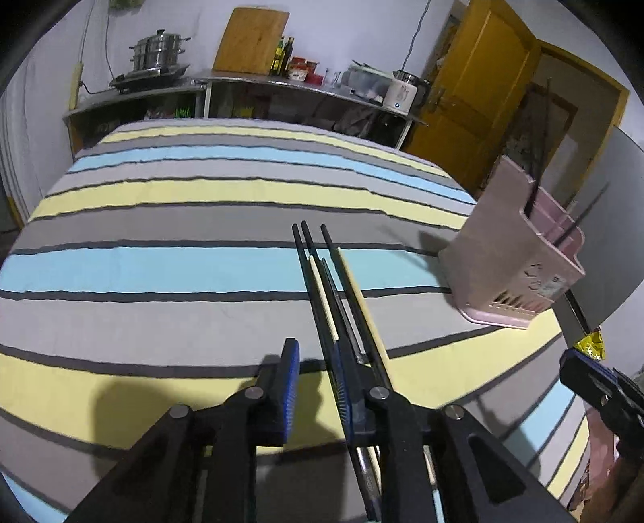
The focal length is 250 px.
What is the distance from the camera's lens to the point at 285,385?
85 mm

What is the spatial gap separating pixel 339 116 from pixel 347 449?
157.9 cm

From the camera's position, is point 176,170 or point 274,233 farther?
point 176,170

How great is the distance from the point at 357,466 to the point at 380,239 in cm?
19.9

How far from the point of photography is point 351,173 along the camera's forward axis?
0.324 meters

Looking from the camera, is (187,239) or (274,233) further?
(274,233)

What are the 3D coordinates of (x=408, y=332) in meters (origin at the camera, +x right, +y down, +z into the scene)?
(0.068, 0.039, 0.177)

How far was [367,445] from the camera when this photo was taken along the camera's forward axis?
2.57 inches

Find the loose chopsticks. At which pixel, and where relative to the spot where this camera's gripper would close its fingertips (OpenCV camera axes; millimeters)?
[333, 289], offset (11, -28, 54)

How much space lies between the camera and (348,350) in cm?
10.6

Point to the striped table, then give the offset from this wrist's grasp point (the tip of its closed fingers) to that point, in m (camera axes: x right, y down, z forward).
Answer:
(169, 289), offset (-0.101, -0.029, 0.016)

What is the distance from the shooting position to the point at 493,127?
1186 mm

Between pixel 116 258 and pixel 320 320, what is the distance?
16.7 centimetres

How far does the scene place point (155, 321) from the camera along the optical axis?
130 millimetres

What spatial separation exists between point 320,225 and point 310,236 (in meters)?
0.022

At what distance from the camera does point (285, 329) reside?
0.507ft

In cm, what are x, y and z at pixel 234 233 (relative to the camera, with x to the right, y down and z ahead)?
(-7.0, -3.9, 19.3)

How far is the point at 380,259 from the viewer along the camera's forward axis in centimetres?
22.1

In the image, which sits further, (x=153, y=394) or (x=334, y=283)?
(x=334, y=283)
